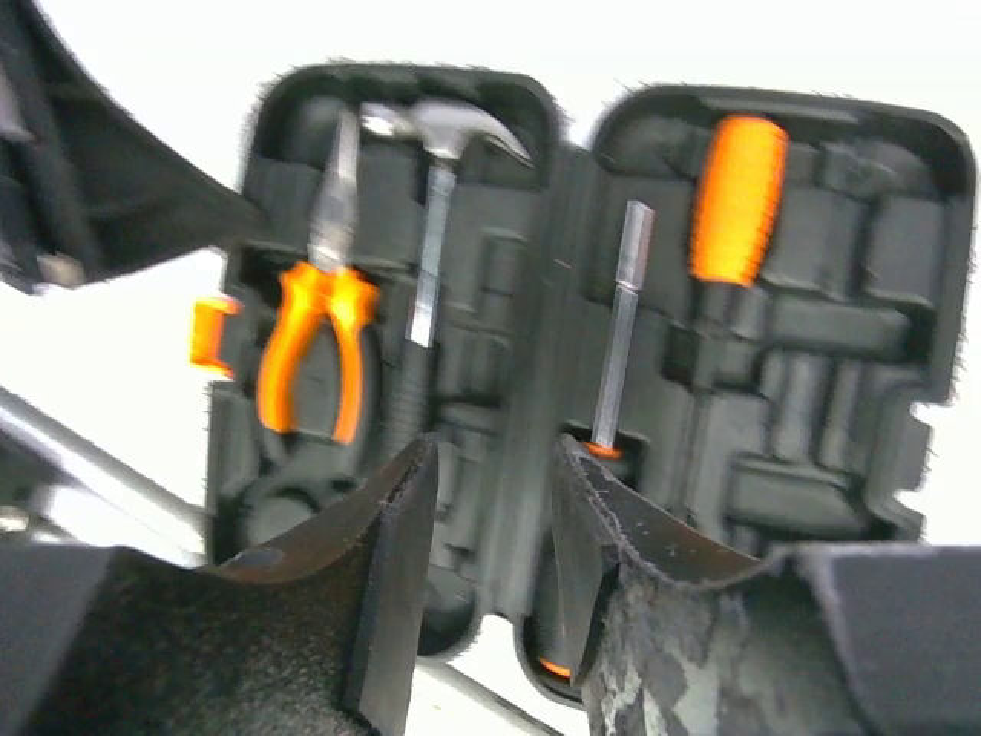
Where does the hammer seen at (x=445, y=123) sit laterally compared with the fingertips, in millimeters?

21 mm to the left

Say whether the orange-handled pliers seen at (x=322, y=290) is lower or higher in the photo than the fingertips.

higher

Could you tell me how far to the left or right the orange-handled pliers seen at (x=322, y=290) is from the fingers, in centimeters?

7.7 cm to the left

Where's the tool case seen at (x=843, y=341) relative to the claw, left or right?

right

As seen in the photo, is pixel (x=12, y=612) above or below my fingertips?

below

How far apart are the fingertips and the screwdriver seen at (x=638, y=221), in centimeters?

14.0 cm

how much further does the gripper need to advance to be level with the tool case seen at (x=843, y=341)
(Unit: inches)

3.0 in

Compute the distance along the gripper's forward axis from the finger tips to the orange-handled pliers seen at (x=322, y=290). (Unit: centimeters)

12.0 cm

